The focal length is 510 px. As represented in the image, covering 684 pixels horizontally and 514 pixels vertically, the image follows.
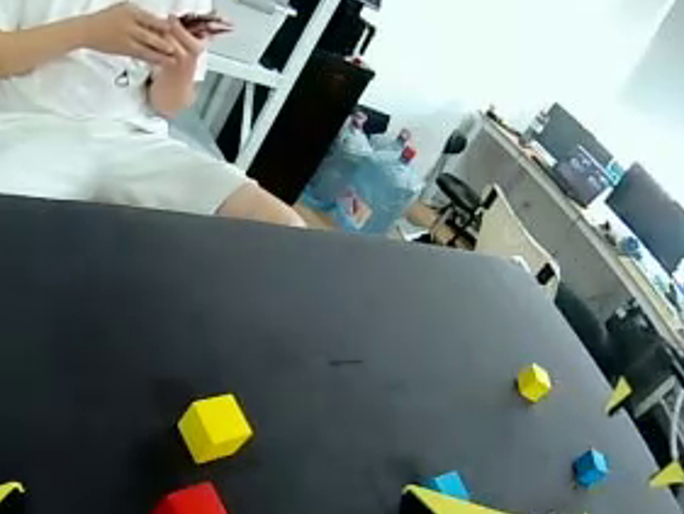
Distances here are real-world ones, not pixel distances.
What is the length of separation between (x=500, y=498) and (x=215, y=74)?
1.986 metres

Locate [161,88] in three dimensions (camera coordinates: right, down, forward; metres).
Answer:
(-0.341, -0.341, 0.936)

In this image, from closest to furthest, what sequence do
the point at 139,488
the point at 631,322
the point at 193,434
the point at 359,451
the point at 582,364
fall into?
the point at 139,488 < the point at 193,434 < the point at 359,451 < the point at 582,364 < the point at 631,322

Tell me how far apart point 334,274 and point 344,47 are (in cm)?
161.3

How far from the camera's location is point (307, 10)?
1.759 meters

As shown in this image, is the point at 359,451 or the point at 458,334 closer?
the point at 359,451

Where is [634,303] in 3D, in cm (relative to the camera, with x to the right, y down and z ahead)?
(155.6, 19.3, 237.1)

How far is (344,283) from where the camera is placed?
1.807ft

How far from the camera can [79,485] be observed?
9.19 inches

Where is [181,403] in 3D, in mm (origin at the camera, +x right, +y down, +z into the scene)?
(-105, 97, 318)

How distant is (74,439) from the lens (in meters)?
0.252

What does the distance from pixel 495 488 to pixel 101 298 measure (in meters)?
0.394

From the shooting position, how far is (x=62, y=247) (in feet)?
1.164

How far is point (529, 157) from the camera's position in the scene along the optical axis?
2802 millimetres

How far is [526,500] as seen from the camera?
1.509 feet

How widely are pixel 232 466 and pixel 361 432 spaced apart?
0.127 metres

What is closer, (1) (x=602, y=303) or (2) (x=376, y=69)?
(2) (x=376, y=69)

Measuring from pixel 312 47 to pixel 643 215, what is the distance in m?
2.248

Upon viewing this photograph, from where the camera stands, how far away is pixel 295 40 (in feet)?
5.646

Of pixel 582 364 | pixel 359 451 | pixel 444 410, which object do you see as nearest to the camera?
pixel 359 451

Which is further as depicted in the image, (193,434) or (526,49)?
(526,49)

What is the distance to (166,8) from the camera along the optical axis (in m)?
0.900

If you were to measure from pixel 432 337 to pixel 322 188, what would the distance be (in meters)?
1.796
